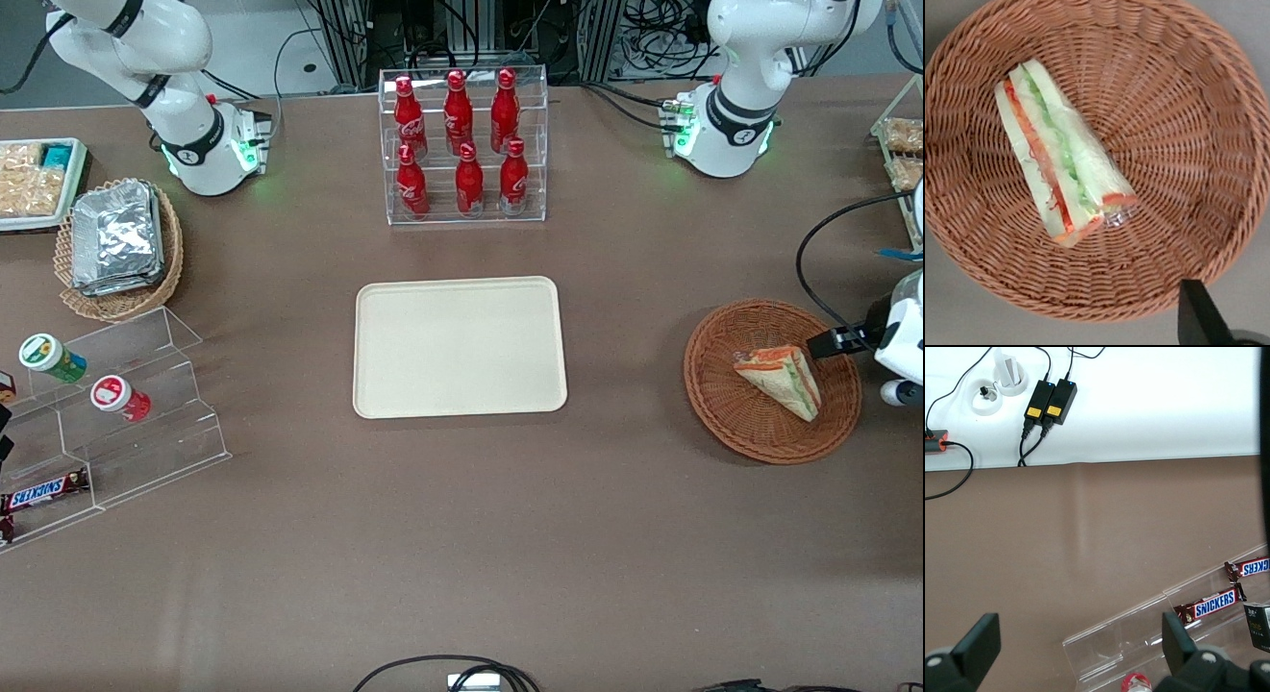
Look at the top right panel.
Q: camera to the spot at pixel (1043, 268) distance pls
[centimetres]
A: 42.0 centimetres
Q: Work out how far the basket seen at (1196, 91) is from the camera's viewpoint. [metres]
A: 0.369 metres
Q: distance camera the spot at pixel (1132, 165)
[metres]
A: 0.386 metres
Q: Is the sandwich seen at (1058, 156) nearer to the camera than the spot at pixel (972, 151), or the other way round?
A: the sandwich seen at (1058, 156)
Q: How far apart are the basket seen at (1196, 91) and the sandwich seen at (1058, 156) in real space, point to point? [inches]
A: 5.5 inches
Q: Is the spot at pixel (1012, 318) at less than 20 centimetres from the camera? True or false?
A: false
